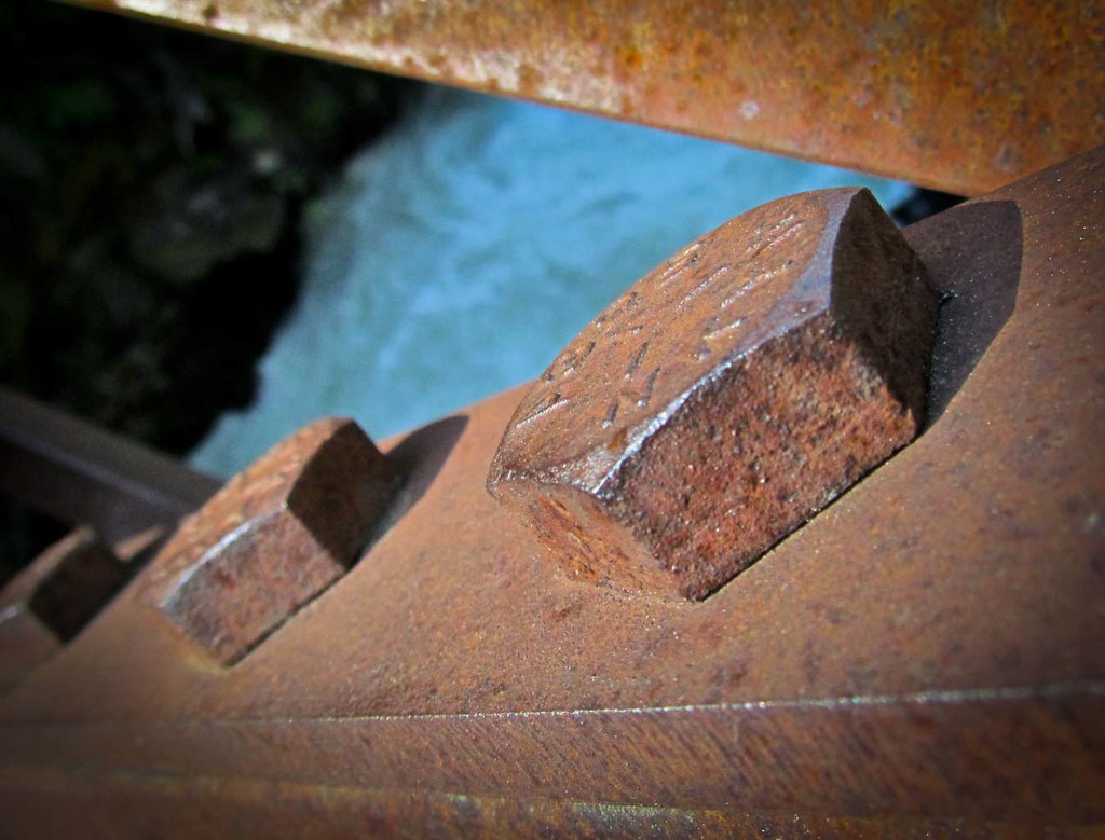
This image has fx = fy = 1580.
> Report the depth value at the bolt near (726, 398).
12.6 cm
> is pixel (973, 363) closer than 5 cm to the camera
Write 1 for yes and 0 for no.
0
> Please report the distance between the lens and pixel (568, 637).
13.4 cm
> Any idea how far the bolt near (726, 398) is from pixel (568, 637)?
2.5 cm
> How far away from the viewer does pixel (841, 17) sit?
14.4 cm
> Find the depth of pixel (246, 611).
15.6 cm
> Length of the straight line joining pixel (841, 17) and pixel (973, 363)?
3.6 cm
